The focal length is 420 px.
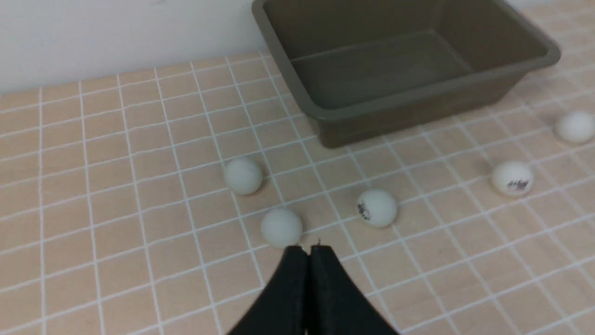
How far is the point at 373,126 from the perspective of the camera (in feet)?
1.514

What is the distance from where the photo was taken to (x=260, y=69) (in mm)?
567

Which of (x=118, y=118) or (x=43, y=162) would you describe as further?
(x=118, y=118)

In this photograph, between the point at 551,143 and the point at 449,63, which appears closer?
the point at 551,143

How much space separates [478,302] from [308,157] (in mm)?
224

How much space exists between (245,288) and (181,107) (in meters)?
0.249

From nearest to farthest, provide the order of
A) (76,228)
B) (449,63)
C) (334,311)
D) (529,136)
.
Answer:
(334,311) → (76,228) → (529,136) → (449,63)

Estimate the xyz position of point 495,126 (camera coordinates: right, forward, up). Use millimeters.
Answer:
(237, 510, 56)

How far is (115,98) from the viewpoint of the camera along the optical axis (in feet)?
1.732

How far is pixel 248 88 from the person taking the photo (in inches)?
21.42

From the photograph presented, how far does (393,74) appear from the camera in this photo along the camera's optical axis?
56.3 cm

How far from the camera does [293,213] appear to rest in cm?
40.5

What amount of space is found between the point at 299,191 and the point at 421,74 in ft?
0.824

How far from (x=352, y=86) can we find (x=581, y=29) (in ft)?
1.275

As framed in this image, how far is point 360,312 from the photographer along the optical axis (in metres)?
0.081

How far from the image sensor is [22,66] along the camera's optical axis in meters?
0.516

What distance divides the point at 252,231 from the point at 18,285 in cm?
21.8

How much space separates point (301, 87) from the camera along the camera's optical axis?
0.418 m

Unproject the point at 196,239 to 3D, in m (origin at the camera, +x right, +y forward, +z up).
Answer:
(-0.102, 0.415, -0.066)

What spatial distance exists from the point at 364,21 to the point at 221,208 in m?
0.330

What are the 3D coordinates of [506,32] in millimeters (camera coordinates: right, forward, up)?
(251, 512, 170)

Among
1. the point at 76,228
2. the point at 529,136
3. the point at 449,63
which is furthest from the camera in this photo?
the point at 449,63

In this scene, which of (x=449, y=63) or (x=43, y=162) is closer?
(x=43, y=162)
